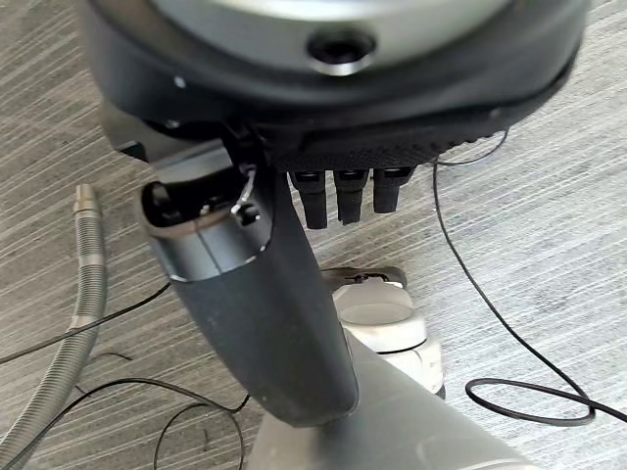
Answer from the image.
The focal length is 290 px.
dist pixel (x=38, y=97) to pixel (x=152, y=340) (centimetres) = 55.6
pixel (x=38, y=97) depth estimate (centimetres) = 60.7
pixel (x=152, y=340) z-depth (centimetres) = 60.7
